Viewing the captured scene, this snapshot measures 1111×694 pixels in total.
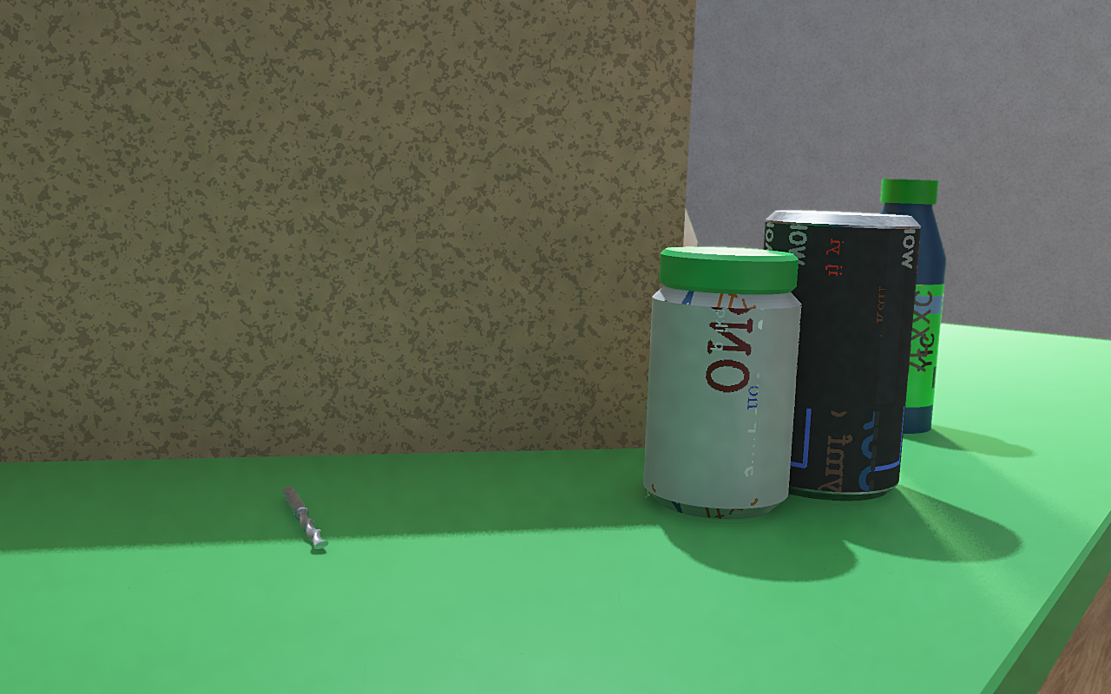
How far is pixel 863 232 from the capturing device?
442mm

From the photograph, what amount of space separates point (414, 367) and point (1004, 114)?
3.777 metres

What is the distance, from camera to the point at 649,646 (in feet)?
1.014

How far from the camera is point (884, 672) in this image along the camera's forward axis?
0.298 m

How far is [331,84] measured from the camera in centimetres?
48.3

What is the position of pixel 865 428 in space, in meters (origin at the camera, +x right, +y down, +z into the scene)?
(0.131, 0.035, 0.455)

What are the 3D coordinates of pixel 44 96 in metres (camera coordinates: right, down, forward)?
(-0.217, -0.106, 0.457)

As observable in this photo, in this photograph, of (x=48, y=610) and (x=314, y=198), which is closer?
(x=48, y=610)

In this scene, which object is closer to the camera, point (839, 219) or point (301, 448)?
point (839, 219)

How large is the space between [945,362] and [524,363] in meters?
0.474

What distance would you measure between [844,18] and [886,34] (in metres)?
0.223

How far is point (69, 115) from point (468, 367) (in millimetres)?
206

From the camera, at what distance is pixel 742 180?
480.2 cm

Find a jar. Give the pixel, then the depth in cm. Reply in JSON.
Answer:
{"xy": [722, 381], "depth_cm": 41.7}

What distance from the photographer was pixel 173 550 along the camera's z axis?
373 mm

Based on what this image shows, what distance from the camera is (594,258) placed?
1.715 feet

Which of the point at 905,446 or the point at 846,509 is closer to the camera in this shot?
the point at 846,509

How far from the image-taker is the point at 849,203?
435.3cm
